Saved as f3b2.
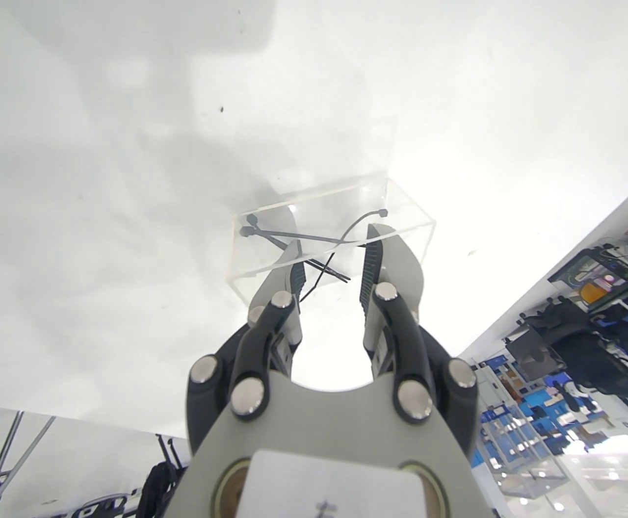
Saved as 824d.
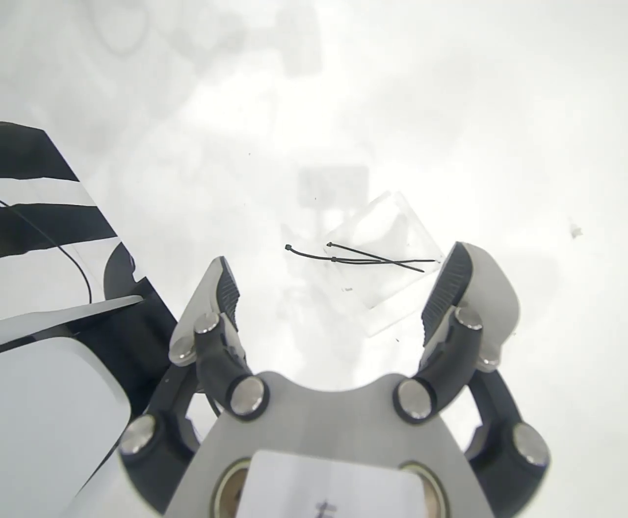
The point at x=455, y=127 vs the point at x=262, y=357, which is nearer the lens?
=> the point at x=455, y=127
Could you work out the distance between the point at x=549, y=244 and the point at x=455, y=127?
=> 0.132 metres
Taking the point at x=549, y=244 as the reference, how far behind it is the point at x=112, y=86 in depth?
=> 0.032 metres
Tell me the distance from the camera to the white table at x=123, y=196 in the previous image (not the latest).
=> 0.093 metres
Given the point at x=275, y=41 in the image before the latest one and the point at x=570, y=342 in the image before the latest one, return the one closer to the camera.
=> the point at x=275, y=41 in the image before the latest one
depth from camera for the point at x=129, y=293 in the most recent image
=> 0.635 metres
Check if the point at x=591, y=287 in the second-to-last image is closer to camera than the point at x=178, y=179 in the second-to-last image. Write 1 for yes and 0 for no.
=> 0
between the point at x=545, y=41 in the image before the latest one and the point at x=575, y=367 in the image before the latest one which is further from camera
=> the point at x=575, y=367 in the image before the latest one
